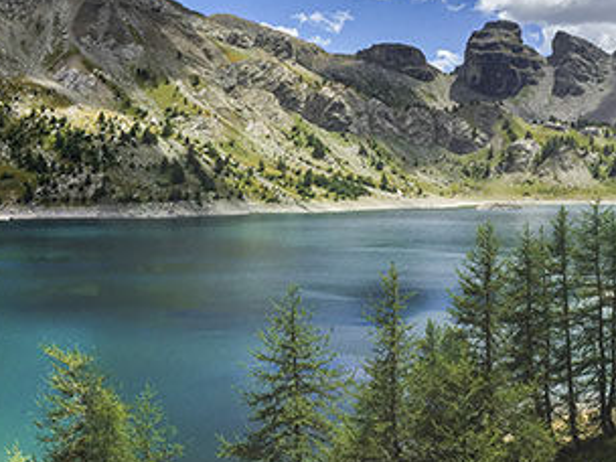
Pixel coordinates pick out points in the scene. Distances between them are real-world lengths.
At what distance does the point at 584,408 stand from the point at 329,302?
39.1m

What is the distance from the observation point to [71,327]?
67511mm

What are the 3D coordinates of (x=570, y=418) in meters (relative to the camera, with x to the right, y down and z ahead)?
(11.26, 7.78, 34.94)

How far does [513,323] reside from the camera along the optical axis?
35.3 meters

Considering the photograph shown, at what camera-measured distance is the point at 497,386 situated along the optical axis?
92.8ft

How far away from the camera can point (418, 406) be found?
81.8 feet

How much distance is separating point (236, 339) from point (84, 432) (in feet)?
112

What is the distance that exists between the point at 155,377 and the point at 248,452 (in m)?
25.8

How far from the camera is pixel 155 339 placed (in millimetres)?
62618

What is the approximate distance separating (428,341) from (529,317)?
763 cm

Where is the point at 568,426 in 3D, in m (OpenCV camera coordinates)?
(11.84, 8.60, 37.06)

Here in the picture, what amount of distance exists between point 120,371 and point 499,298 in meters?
26.0

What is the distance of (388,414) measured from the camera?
2565 cm

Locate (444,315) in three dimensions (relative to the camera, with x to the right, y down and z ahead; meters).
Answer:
(11.63, 6.61, 68.05)

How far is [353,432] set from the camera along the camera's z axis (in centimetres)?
2614

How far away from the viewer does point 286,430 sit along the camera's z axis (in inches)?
1081

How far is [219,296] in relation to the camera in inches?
3243

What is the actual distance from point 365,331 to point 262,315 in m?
11.6
